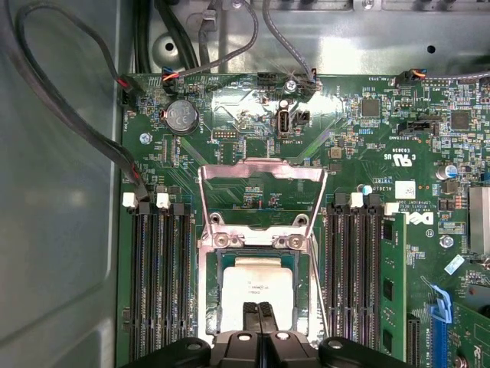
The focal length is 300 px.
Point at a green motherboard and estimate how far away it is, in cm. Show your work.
Pixel: (387, 139)
Opposite edges: (120, 219), (469, 220)
Span in pixels = √((469 − 120)² + (220 − 219)²) = 349 px
Actual span ≈ 22.4 cm
Depth = focal length × actual span / span in pixels = 300 × 22.4 / 349 = 19.3 cm
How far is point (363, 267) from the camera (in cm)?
18.9
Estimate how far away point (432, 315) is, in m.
0.186
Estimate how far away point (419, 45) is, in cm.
21.1
